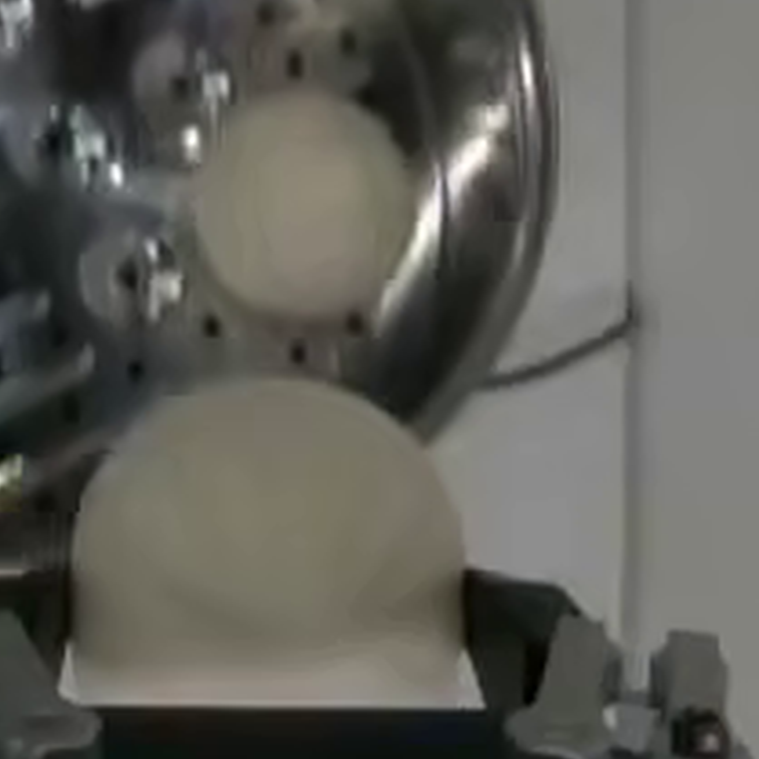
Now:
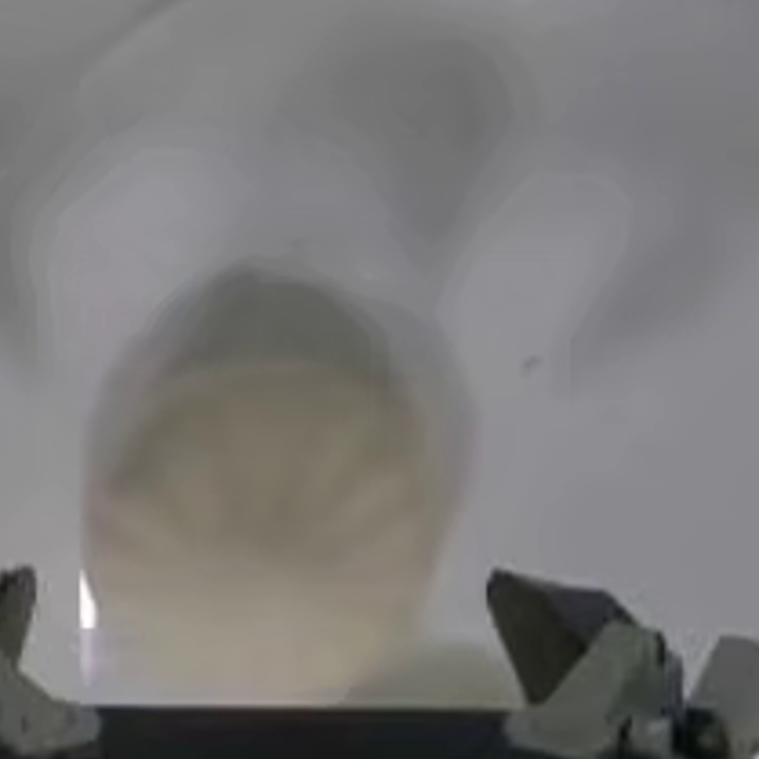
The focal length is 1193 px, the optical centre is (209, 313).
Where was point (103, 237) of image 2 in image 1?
out of view
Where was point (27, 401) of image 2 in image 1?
out of view
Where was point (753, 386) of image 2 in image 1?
out of view
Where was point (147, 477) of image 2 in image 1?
out of view
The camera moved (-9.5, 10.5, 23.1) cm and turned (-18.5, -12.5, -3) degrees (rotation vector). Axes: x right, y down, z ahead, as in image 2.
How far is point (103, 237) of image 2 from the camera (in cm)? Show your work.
Match in image 1: out of view, so can't triangulate
Estimated depth: about 27.6 cm
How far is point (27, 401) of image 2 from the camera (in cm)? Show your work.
Match in image 1: out of view, so can't triangulate
Estimated depth: about 27.7 cm
